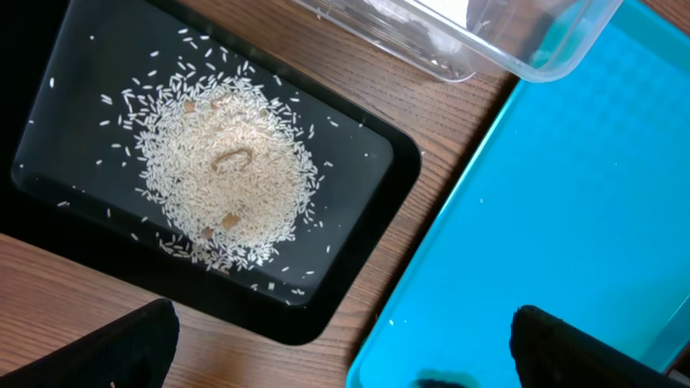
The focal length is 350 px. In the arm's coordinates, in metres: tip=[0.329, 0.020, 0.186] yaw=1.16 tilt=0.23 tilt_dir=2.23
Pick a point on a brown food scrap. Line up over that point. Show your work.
Brown food scrap: at (231, 220)
Spot straight below the gripper: (318, 177)
Error right in the picture ≈ -0.069 m
Error up in the picture ≈ -0.032 m
Picture right, in the arm's axes = (cos(yaw), sin(yaw)) = (cos(1.16), sin(1.16)) = (0.399, 0.917)
Picture up, in the arm's axes = (-sin(yaw), cos(yaw)) = (-0.917, 0.399)
Move = error right · picture right + error up · picture up = -0.069 · (0.399, 0.917) + (-0.032) · (-0.917, 0.399) = (0.002, -0.076) m
New position = tip + move = (0.329, 0.020) + (0.002, -0.076) = (0.331, -0.056) m
Distance to move = √(0.002² + (-0.076)²) = 0.076 m
Lined up already (within 0.02 m)? 0.076 ≥ 0.02, so no
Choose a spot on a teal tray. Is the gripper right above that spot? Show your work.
Teal tray: at (559, 235)
Spot straight below the gripper: (318, 177)
Error right in the picture ≈ 0.216 m
Error up in the picture ≈ -0.057 m
Picture right, in the arm's axes = (cos(yaw), sin(yaw)) = (cos(1.16), sin(1.16)) = (0.399, 0.917)
Picture up, in the arm's axes = (-sin(yaw), cos(yaw)) = (-0.917, 0.399)
Move = error right · picture right + error up · picture up = 0.216 · (0.399, 0.917) + (-0.057) · (-0.917, 0.399) = (0.138, 0.175) m
New position = tip + move = (0.329, 0.020) + (0.138, 0.175) = (0.467, 0.195) m
Distance to move = √(0.138² + 0.175²) = 0.223 m
Lined up (within 0.02 m)? 0.223 ≥ 0.02, so no
